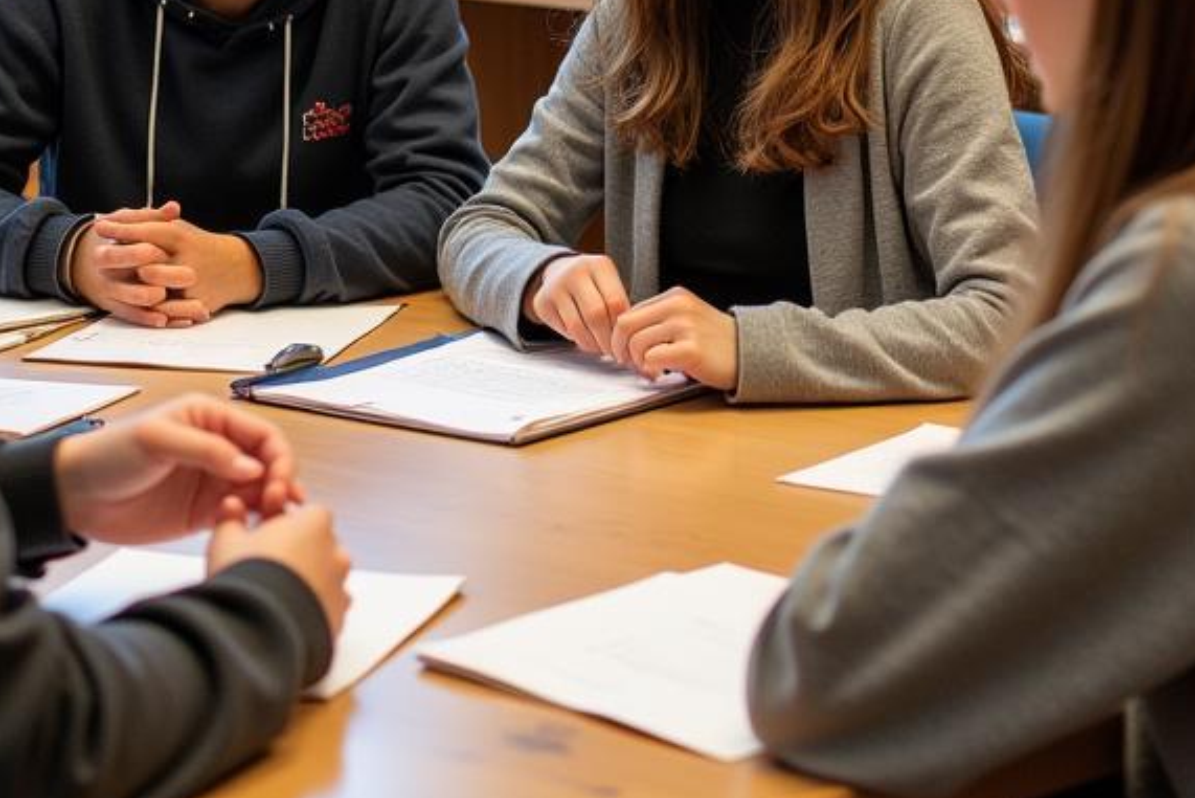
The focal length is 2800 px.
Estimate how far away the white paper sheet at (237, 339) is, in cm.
218.2
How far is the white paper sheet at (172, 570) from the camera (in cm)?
152.5
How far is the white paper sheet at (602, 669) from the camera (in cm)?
144.1
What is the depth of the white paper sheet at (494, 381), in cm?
200.4
